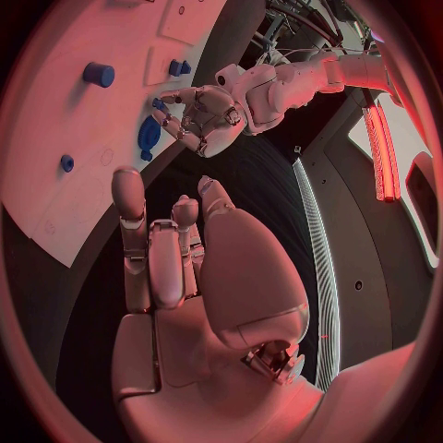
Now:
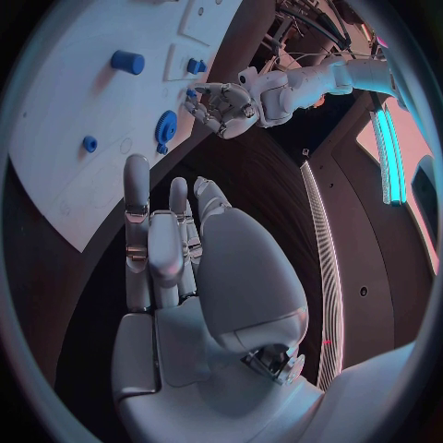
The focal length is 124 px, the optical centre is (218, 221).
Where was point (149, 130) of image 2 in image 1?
[131, 138]
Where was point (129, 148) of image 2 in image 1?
[111, 158]
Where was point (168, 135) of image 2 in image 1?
[151, 141]
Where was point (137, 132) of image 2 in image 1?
[118, 142]
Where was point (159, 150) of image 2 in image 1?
[143, 157]
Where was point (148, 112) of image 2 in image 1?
[128, 120]
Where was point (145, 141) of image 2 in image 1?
[128, 150]
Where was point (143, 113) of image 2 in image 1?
[123, 121]
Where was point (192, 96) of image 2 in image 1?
moved
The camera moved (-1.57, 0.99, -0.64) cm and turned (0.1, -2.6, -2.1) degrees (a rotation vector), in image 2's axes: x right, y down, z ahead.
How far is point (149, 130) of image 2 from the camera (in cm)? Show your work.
Match in image 1: (131, 138)
Lens distortion: too large to triangulate
Depth by eye ≈ 17.7 cm
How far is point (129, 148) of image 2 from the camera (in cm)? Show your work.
Match in image 1: (111, 158)
Lens distortion: too large to triangulate
Depth by eye ≈ 15.4 cm
